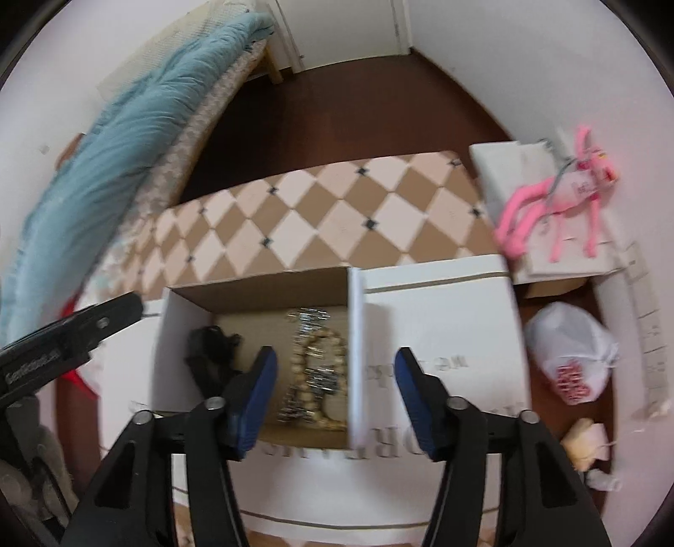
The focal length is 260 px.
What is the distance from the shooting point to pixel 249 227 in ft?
1.02

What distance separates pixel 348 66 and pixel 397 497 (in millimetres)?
2226

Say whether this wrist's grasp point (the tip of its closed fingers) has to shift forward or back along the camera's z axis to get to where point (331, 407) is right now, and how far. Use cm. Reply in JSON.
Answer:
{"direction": "forward", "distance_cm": 7.8}

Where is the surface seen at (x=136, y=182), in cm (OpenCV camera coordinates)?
(-43.2, -22.7, 41.0)

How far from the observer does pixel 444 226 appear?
9.92 inches

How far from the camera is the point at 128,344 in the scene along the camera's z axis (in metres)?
0.29

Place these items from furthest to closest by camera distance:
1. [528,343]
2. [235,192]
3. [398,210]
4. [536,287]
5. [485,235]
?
[528,343] → [536,287] → [235,192] → [398,210] → [485,235]

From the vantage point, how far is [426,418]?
0.07m

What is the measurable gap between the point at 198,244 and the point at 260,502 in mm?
328

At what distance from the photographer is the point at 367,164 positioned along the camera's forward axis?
0.31 m

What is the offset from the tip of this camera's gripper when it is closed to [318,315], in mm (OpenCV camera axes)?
(-16, -9, 113)

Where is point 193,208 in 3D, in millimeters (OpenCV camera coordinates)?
(-225, -124, 358)

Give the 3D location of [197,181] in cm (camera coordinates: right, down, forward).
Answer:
(-72.6, -55.5, 115.8)

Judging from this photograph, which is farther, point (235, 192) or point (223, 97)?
point (223, 97)

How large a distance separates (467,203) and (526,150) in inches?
22.45

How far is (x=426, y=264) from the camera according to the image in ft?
0.79

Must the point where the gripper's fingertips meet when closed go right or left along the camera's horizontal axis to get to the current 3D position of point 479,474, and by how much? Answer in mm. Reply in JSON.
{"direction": "right", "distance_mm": 35}

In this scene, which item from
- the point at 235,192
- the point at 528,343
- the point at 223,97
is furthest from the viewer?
the point at 223,97

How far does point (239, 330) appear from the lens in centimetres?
25.5

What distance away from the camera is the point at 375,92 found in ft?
3.82

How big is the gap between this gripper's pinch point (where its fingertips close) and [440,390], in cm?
6.0

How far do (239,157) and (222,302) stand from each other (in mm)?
1198

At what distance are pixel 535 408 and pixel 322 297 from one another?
0.68 meters

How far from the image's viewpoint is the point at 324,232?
28.1 centimetres

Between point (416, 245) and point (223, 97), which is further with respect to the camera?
point (223, 97)

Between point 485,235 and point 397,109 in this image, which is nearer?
point 485,235

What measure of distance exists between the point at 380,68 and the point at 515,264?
1.72 metres
